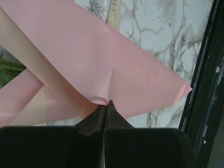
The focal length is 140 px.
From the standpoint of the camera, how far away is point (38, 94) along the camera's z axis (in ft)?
0.491

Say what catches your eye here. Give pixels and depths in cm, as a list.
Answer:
- pink paper [119,63]: 14.7 cm

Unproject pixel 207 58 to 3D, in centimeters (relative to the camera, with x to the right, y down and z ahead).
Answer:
(24.0, -7.0, 34.6)

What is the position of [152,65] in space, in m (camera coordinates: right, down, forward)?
(0.050, -0.025, 0.174)

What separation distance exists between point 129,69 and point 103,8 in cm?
13.6

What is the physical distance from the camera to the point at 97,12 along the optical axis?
0.734ft

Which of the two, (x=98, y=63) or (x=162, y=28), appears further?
(x=162, y=28)

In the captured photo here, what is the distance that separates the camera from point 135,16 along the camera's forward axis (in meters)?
0.251

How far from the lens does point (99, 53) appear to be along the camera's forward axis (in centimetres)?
13.8

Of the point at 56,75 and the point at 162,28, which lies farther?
the point at 162,28

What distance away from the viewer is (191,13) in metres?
0.301

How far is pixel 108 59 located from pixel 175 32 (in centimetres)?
22.4

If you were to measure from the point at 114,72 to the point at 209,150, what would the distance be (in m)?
0.440

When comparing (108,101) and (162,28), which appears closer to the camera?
(108,101)

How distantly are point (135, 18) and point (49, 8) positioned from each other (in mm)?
161

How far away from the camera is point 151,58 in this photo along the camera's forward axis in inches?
6.97

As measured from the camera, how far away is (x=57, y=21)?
0.449ft

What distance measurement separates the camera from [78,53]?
133 millimetres
